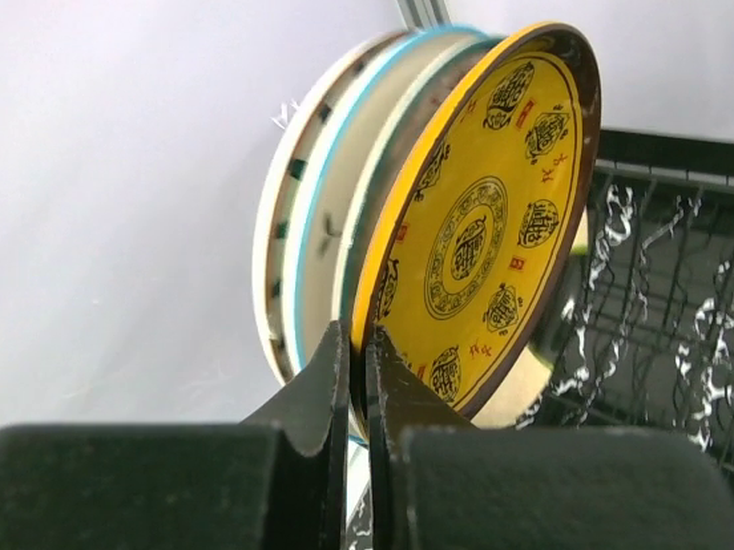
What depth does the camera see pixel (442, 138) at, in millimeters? Roughly 127 millimeters from the viewpoint.
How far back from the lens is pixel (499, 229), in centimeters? I'd say 21.2 centimeters.
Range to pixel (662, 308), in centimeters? Its depth is about 49.1 centimeters.
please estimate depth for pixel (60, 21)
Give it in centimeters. Roughly 27.5 centimeters from the viewpoint.
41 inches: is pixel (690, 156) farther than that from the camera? Nope.
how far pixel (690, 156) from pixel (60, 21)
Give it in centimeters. About 53.3 centimeters apart.
